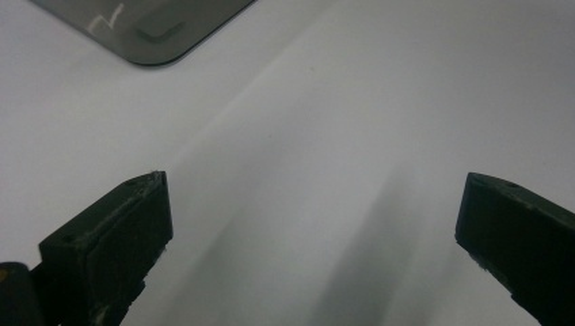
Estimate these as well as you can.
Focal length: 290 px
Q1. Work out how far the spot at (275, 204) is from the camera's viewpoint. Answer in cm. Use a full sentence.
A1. The z-distance from the camera to the spot at (275, 204) is 12.6cm.

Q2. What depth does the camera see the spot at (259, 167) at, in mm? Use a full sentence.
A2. Measured from the camera, the spot at (259, 167) is 134mm away.

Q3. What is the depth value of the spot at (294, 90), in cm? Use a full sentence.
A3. From where the picture was taken, the spot at (294, 90) is about 15.7cm away.

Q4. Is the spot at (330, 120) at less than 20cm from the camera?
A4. yep

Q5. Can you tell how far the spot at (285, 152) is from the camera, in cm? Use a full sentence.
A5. From where the picture was taken, the spot at (285, 152) is about 13.8cm away.

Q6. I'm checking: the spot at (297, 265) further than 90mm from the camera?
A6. yep

